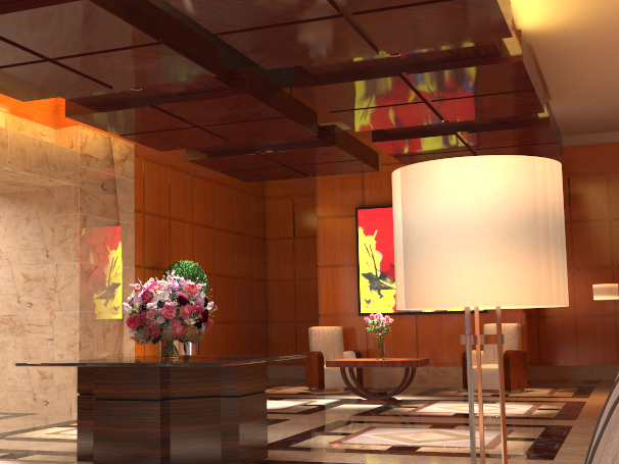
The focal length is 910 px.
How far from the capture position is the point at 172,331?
21.4ft

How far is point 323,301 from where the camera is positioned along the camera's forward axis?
14.7 meters

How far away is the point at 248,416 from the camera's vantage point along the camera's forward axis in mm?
6380

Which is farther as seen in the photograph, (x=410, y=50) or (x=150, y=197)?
(x=150, y=197)

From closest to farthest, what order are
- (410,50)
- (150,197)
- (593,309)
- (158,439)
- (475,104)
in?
1. (158,439)
2. (410,50)
3. (475,104)
4. (150,197)
5. (593,309)

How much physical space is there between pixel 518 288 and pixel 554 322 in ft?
47.7

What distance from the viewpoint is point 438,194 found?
1713 millimetres

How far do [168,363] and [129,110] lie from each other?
4.36 m

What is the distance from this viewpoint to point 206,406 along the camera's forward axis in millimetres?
6235

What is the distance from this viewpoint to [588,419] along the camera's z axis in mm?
9130

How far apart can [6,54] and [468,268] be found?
6627mm

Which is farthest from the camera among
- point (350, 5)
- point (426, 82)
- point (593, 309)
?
point (593, 309)

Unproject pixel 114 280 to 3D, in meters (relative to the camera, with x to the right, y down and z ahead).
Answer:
(-2.52, 0.64, 11.60)

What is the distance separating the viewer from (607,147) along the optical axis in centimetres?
1566

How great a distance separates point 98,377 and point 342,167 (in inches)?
302

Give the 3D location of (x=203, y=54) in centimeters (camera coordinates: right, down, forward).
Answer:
(-95, -159, 806)

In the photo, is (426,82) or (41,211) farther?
(41,211)

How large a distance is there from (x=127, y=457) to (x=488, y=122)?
6.68m

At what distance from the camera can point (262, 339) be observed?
1706 cm

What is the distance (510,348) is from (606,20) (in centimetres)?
508

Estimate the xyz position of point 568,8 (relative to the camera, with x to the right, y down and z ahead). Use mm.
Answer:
(2657, -2301, 9471)

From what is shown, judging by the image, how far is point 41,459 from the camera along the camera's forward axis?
6741 mm

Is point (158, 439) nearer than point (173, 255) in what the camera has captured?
Yes
